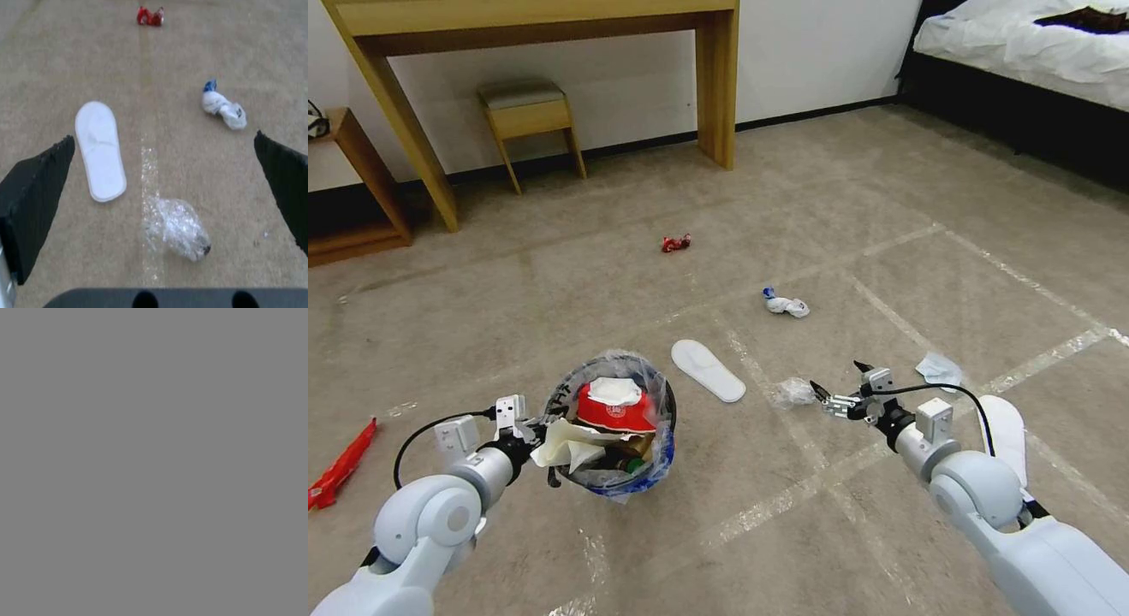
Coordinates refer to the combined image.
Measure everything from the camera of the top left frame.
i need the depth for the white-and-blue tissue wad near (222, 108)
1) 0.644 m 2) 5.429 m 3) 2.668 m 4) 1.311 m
1

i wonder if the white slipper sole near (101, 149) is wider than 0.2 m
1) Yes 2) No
2

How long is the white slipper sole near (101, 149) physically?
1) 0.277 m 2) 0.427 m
1

